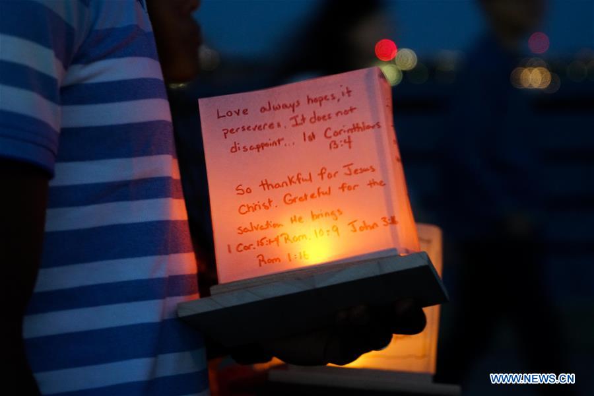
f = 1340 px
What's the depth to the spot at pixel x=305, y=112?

around 101.1 cm

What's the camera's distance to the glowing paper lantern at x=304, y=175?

around 100.8 cm

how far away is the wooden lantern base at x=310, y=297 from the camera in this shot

around 95.4 cm

